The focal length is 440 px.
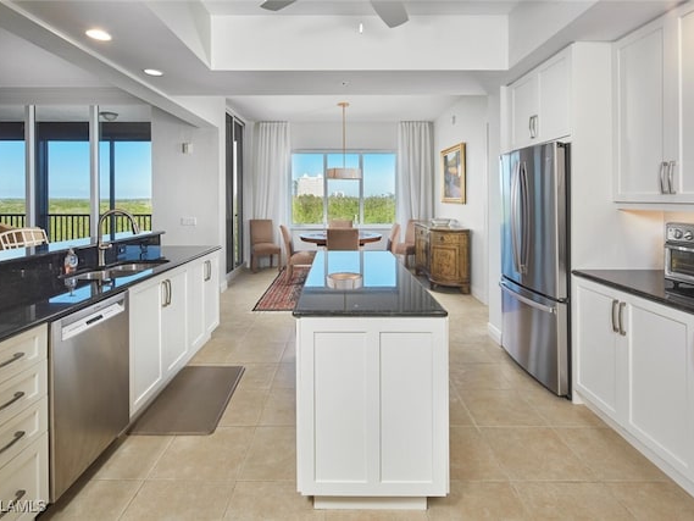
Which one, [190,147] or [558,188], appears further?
[190,147]

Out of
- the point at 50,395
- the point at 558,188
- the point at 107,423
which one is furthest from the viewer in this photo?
the point at 558,188

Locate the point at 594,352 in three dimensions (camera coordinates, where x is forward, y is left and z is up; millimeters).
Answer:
(2677, -1502, -555)

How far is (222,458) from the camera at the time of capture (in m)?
2.32

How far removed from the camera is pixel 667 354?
6.65ft

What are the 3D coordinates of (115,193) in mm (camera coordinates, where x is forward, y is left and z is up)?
(6429, 3329, 964)

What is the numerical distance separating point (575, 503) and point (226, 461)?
5.42ft

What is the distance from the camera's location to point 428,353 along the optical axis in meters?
1.83

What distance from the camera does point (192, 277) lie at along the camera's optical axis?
11.9ft

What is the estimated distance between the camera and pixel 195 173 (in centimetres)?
623

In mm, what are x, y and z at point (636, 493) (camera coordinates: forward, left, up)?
(1990, -1305, -1052)

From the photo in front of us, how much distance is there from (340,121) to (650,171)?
7117mm

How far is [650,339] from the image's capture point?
7.07 ft

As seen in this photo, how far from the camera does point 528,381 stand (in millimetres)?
3315

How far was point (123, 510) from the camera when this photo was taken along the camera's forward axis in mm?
1912

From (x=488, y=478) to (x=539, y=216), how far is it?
5.96ft

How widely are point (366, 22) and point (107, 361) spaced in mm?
2899

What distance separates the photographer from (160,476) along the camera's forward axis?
2162mm

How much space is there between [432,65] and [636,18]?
4.42 ft

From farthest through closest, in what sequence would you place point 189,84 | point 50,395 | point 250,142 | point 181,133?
point 250,142 → point 181,133 → point 189,84 → point 50,395

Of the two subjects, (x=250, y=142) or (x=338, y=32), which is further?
(x=250, y=142)

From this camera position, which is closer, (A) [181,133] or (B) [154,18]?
(B) [154,18]

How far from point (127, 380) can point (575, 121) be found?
123 inches
